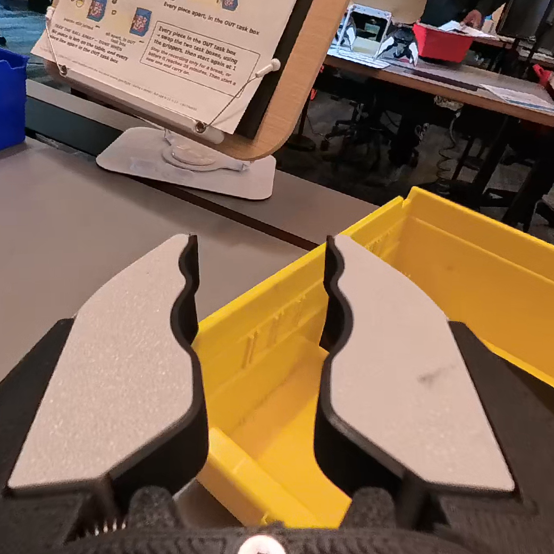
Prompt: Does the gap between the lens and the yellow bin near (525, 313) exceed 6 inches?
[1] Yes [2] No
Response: [1] Yes

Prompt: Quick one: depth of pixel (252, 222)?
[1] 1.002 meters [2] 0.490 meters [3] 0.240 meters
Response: [2] 0.490 meters

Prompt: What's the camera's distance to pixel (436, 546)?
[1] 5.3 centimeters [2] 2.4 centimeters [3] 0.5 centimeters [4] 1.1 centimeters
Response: [1] 5.3 centimeters

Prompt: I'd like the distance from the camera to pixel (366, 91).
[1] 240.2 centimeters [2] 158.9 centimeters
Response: [2] 158.9 centimeters

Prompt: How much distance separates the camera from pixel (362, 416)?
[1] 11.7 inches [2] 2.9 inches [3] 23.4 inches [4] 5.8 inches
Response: [2] 2.9 inches

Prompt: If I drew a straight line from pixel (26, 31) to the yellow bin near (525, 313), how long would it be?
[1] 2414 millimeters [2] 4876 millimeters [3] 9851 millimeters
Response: [2] 4876 millimeters

